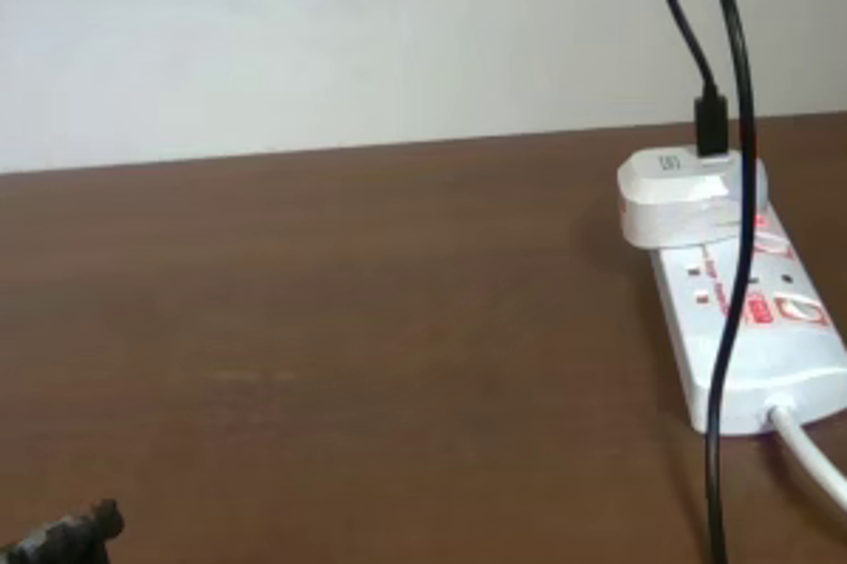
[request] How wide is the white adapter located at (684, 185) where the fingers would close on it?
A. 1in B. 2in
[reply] B.
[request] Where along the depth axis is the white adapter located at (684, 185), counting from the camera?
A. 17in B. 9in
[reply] A.
